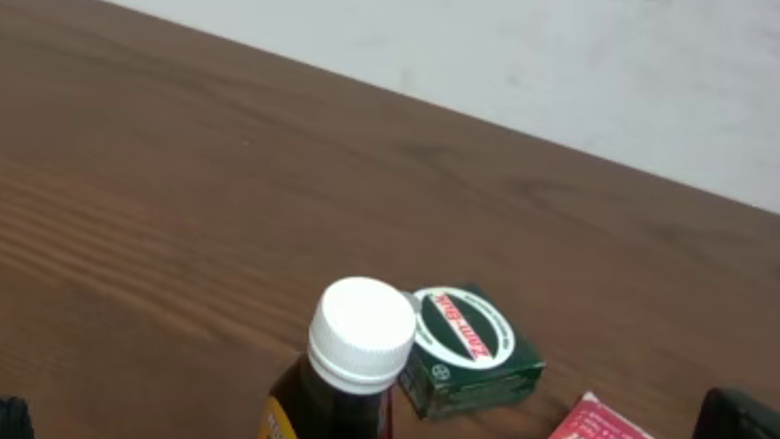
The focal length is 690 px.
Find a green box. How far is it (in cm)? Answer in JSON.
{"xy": [474, 369], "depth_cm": 31.4}
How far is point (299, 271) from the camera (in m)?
0.386
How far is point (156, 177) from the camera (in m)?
0.429
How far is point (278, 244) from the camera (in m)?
0.402
